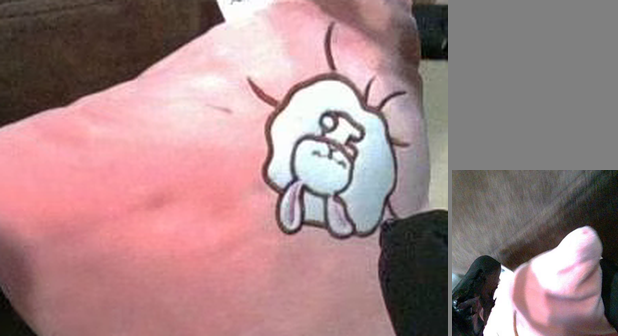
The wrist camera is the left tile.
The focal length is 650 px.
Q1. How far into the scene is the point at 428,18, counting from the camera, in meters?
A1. 0.331 meters.

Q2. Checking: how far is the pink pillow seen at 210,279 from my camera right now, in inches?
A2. 11.8 inches.

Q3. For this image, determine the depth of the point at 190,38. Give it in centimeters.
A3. 33.3 centimeters.

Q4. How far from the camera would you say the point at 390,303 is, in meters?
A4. 0.104 meters.

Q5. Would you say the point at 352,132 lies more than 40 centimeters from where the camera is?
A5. No.

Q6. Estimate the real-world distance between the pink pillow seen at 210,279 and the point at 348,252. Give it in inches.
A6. 2.8 inches.

